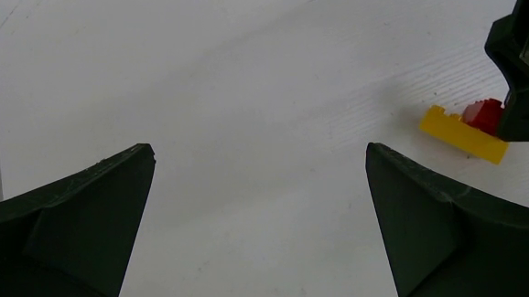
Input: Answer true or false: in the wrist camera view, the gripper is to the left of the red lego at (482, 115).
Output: true
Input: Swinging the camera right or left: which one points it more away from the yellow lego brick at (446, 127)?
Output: left
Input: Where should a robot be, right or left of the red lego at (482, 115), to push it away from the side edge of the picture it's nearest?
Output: right
